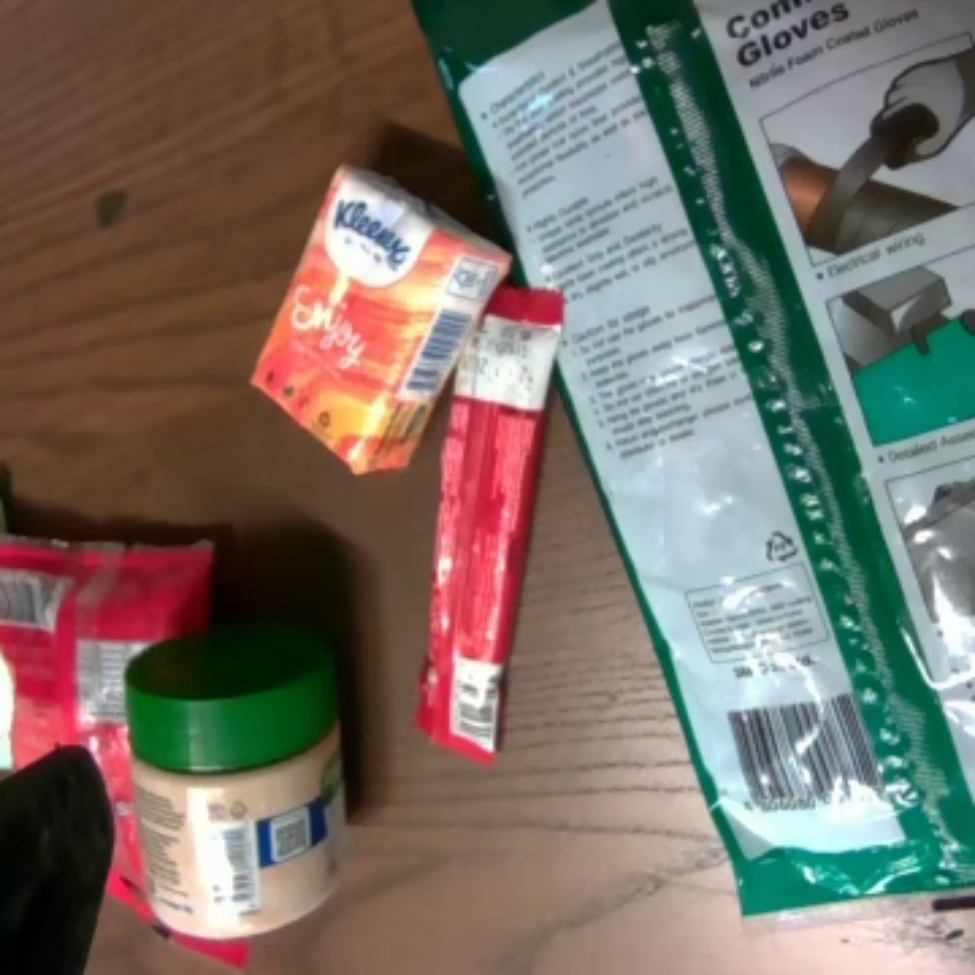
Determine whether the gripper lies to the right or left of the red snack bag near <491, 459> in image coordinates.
Right.

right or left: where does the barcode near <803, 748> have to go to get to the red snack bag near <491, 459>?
Left.

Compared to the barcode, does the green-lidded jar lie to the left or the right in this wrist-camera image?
Left.

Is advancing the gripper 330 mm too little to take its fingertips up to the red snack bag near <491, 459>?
No.

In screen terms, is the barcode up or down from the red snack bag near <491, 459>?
Down.

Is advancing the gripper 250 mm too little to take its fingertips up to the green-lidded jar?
No.

